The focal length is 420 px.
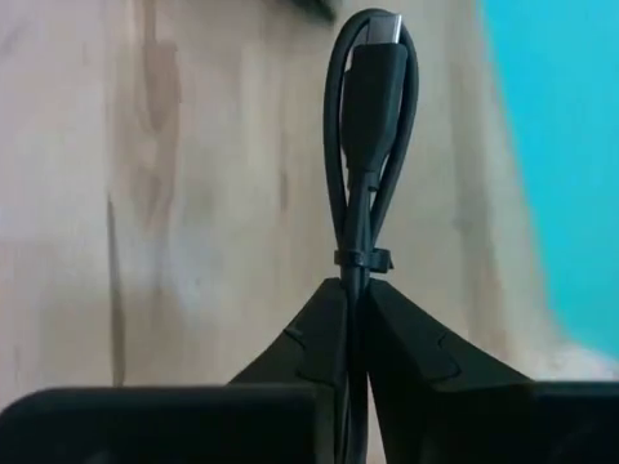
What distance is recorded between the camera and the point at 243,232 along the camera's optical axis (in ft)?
0.449

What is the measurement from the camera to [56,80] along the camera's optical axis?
132mm

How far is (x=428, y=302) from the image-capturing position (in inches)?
5.65

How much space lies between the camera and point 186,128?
0.137 m

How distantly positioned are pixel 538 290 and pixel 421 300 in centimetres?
4.5

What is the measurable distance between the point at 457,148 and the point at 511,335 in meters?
0.069

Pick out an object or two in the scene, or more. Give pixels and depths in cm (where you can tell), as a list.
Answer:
- thin black bundled cable [364,116]
- plug [373,38]: 10.8 cm

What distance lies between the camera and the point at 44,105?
13.1 centimetres

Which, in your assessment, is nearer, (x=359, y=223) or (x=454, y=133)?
(x=359, y=223)

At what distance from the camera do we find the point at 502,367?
63 mm

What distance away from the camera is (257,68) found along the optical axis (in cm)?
14.1

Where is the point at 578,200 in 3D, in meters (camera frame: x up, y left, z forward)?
(0.012, -0.101, 0.155)

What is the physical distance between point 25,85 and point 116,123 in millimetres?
29

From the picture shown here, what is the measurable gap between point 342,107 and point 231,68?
52 millimetres

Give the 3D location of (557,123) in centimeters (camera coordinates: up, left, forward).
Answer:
(4.1, -9.4, 15.6)

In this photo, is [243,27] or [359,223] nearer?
[359,223]

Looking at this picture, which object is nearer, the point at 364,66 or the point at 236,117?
the point at 364,66

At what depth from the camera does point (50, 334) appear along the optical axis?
0.417 feet
